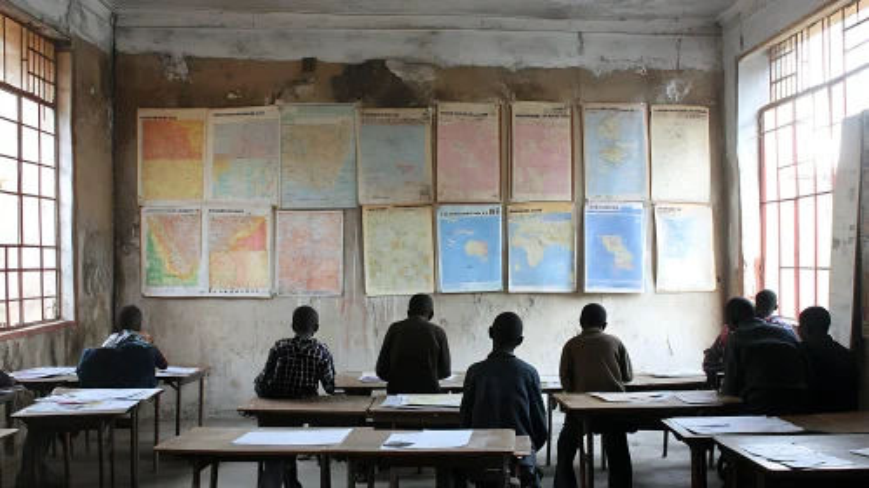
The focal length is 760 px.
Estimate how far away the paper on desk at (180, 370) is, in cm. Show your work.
Opposite edges: (157, 369), (196, 371)
True size ≈ 27.8 cm
Size in the image = √((196 - 157)² + (371 - 369)²) = 39 px
Distance from the camera = focal length · true size / size in the image = 760 · 27.8 / 39 = 541.7 cm
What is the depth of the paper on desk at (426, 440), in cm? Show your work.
Opposite edges: (386, 439), (470, 439)
True size ≈ 34.0 cm
Size in the image = 470 - 386 = 84 px
Distance from the camera = focal length · true size / size in the image = 760 · 34.0 / 84 = 307.6 cm
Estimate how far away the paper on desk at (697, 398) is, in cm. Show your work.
Opposite edges: (675, 397), (719, 397)
True size ≈ 24.0 cm
Size in the image = 719 - 675 = 44 px
Distance from the camera = focal length · true size / size in the image = 760 · 24.0 / 44 = 414.5 cm
